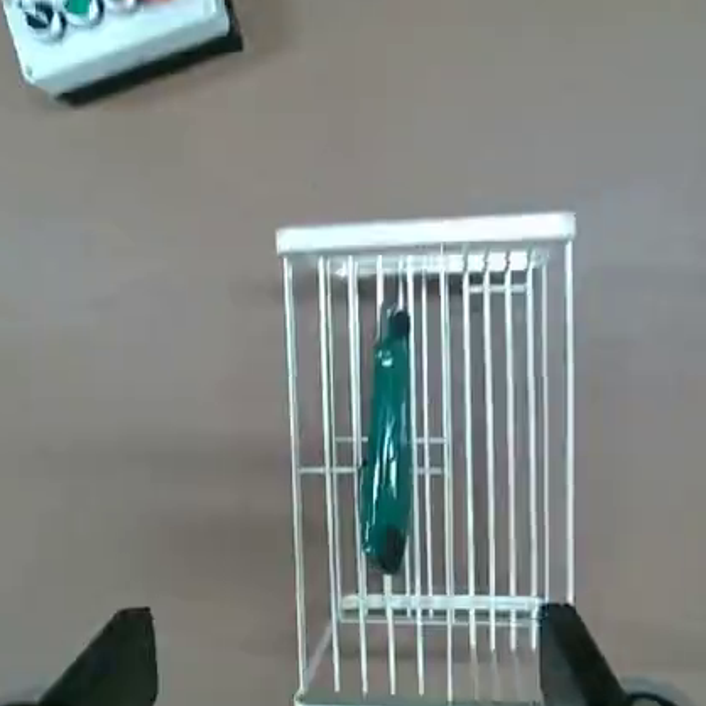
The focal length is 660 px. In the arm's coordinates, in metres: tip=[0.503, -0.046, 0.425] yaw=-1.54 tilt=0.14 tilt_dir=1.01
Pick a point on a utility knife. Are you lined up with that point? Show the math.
Utility knife: pixel (389, 443)
Where the gripper would land: (436, 424)
Offset right in the image ≈ -0.025 m
Offset up in the image ≈ 0.001 m
Image right, in the arm's axes = (cos(yaw), sin(yaw)) = (cos(-1.54), sin(-1.54)) = (0.031, -1.000)
Image up, in the arm's axes = (-sin(yaw), cos(yaw)) = (1.000, 0.031)
Move = offset right × image right + offset up × image up = -0.025 × (0.031, -1.000) + 0.001 × (1.000, 0.031) = (0.000, 0.025) m
Goal = tip + move = (0.503, -0.046) + (0.000, 0.025) = (0.503, -0.021) m
Length of the move = √(0.000² + 0.025²) = 0.025 m
Lined up (within 0.02 m)? 0.025 ≥ 0.02, so no
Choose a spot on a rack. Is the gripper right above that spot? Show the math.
Rack: pixel (554, 409)
Where the gripper would land: (436, 424)
Offset right in the image ≈ 0.099 m
Offset up in the image ≈ 0.012 m
Image right, in the arm's axes = (cos(yaw), sin(yaw)) = (cos(-1.54), sin(-1.54)) = (0.031, -1.000)
Image up, in the arm's axes = (-sin(yaw), cos(yaw)) = (1.000, 0.031)
Move = offset right × image right + offset up × image up = 0.099 × (0.031, -1.000) + 0.012 × (1.000, 0.031) = (0.015, -0.099) m
Goal = tip + move = (0.503, -0.046) + (0.015, -0.099) = (0.518, -0.145) m
Length of the move = √(0.015² + (-0.099)²) = 0.100 m
Lined up (within 0.02 m)? 0.100 ≥ 0.02, so no
